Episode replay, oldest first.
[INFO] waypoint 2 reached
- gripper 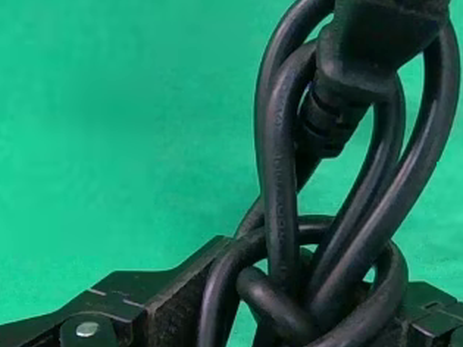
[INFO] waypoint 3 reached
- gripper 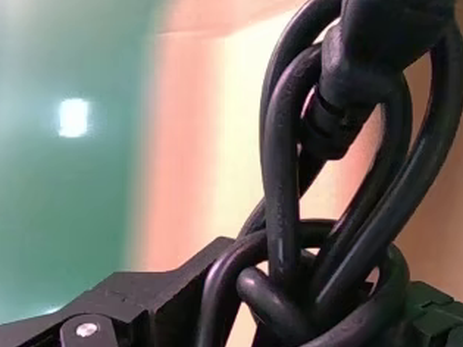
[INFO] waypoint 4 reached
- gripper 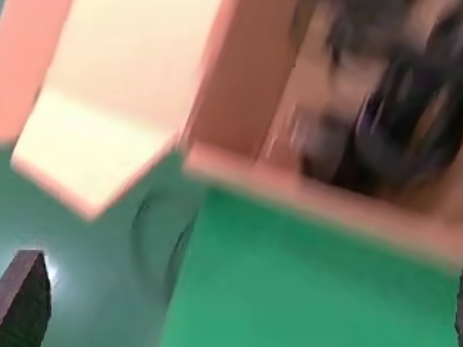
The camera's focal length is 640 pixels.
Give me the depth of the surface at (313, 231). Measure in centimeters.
The z-distance from the camera to the surface at (313, 231) is 28.6 centimeters.
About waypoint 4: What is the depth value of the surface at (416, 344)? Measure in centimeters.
The camera depth at the surface at (416, 344) is 25.4 centimeters.
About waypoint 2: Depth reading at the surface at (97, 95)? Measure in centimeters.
The distance between the lens and the surface at (97, 95) is 24.6 centimeters.
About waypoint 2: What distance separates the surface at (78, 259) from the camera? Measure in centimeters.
The range from the camera to the surface at (78, 259) is 25.2 centimeters.
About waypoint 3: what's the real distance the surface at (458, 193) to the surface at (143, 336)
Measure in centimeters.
Between the surface at (458, 193) and the surface at (143, 336), the distance is 19.3 centimeters.
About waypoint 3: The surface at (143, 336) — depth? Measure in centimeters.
Looking through the camera, the surface at (143, 336) is about 12.6 centimeters away.
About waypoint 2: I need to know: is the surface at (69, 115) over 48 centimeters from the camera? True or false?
false
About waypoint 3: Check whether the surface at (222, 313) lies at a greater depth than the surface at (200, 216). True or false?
false
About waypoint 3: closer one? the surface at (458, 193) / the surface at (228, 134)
Comparing the surface at (458, 193) with the surface at (228, 134), the nearer to the camera is the surface at (458, 193).
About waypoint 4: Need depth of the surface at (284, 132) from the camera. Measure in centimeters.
In camera coordinates, the surface at (284, 132) has a depth of 28.1 centimeters.
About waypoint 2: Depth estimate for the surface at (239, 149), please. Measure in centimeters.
The distance between the lens and the surface at (239, 149) is 24.6 centimeters.
